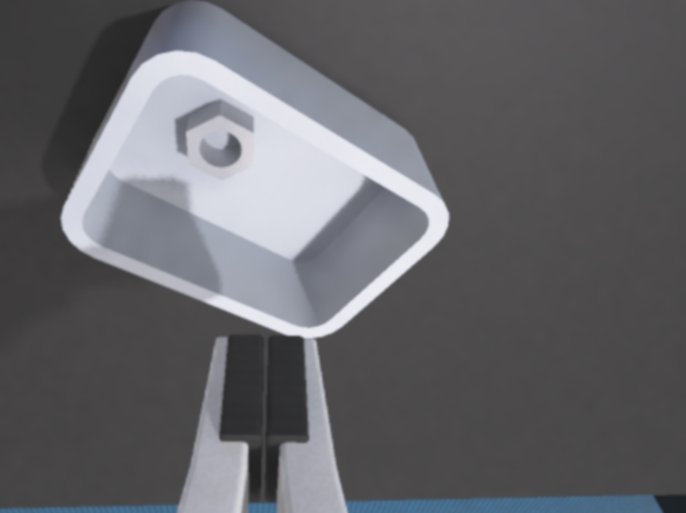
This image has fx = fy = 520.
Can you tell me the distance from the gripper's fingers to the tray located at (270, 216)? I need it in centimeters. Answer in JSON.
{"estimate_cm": 7.7}
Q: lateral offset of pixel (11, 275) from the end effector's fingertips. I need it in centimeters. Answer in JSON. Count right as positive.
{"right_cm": -9.9}
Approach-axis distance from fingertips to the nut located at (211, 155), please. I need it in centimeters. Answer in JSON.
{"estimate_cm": 6.9}
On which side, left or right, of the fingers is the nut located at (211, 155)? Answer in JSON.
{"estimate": "left"}
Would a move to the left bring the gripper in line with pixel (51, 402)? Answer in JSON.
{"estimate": true}
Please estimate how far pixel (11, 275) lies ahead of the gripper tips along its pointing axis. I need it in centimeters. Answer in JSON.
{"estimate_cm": 7.4}
